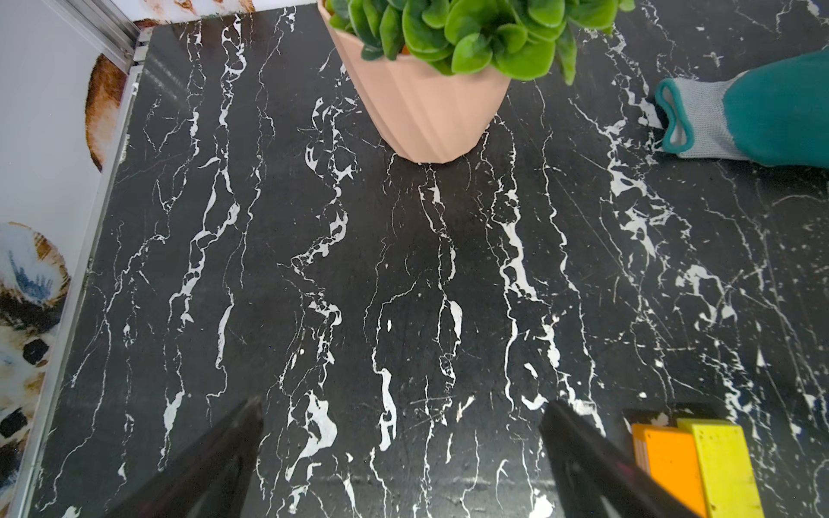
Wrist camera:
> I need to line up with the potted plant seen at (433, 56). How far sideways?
1.2 centimetres right.
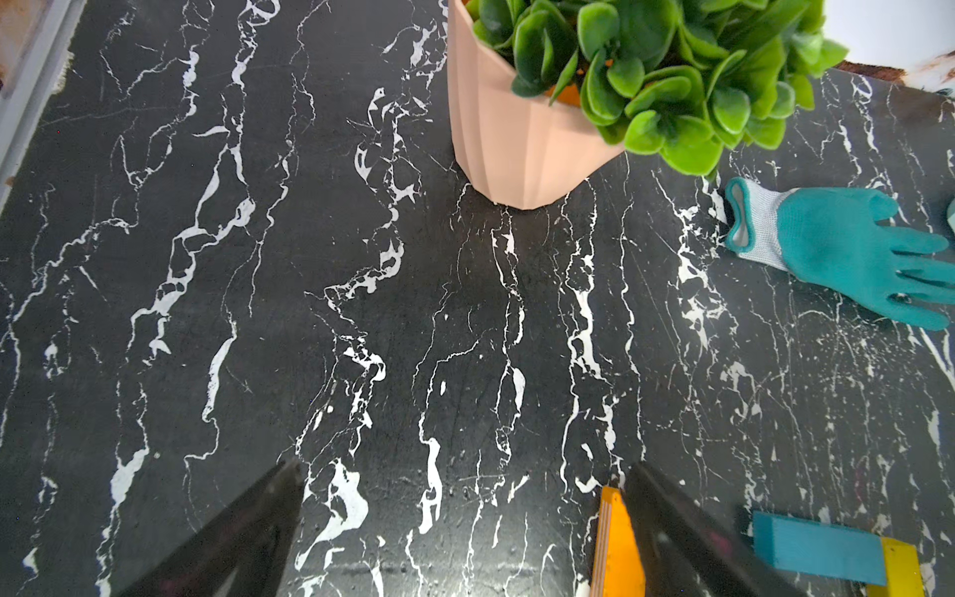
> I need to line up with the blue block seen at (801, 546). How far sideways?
22.9 centimetres right.
